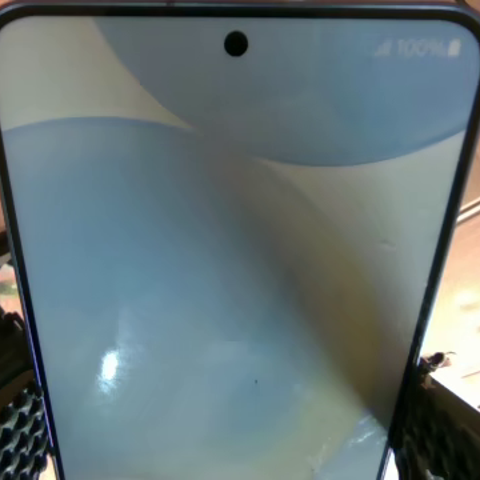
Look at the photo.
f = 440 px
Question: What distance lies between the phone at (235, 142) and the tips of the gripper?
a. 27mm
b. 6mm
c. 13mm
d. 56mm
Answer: d

